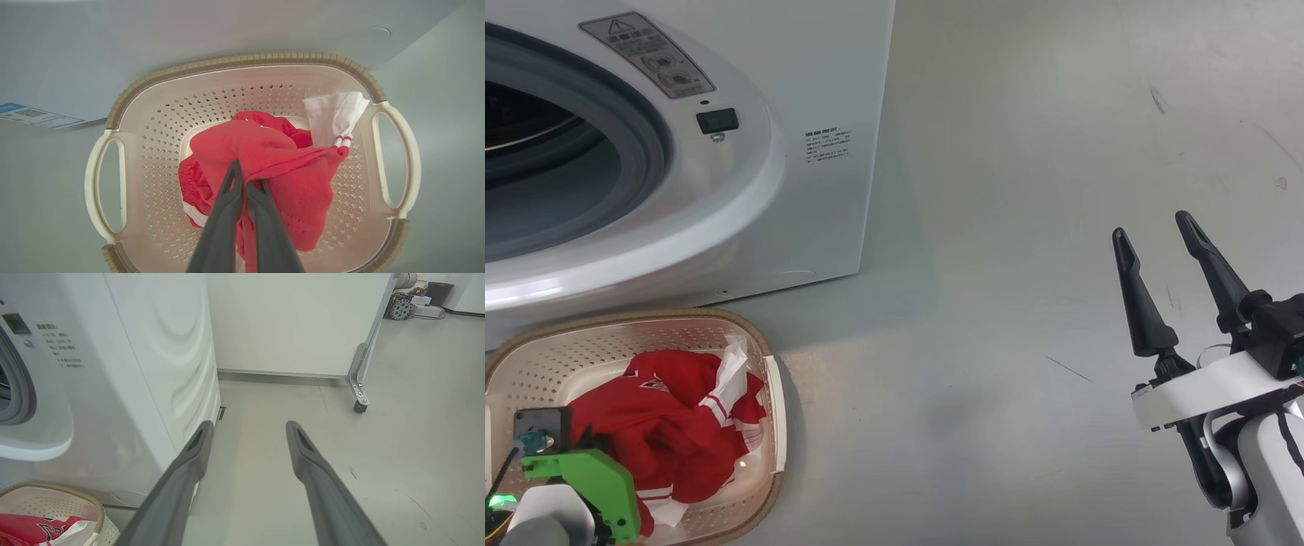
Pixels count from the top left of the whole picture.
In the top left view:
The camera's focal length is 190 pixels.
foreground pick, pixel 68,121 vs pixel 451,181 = pixel 68,121
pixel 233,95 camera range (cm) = 22.8
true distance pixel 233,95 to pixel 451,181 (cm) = 51.8
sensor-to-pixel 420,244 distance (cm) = 36.9
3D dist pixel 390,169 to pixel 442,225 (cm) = 18.2
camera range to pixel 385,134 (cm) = 37.2
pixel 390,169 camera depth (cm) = 37.1
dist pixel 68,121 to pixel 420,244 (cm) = 64.1
